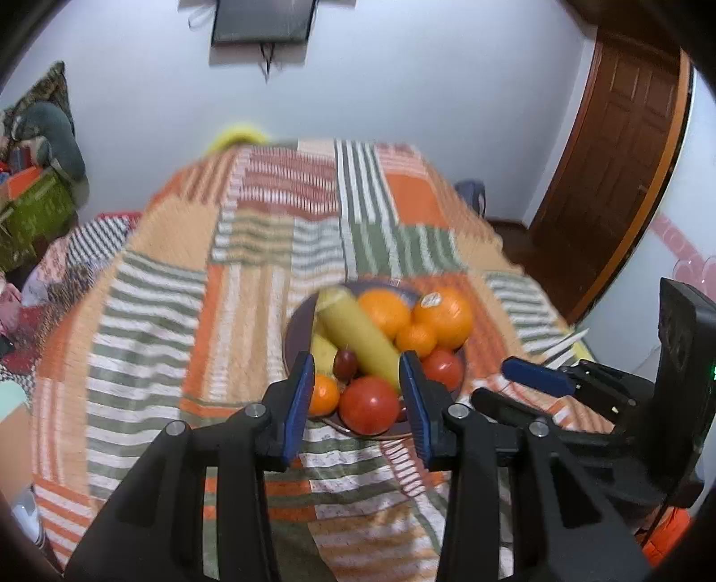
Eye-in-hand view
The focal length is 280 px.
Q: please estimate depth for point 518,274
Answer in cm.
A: It's about 45.2 cm away.
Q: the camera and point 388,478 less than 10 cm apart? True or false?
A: false
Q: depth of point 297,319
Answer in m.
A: Maybe 0.284 m.
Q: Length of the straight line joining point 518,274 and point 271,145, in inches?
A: 21.8 in
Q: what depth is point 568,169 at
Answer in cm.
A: Approximately 146.5 cm.
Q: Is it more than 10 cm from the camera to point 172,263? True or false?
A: true
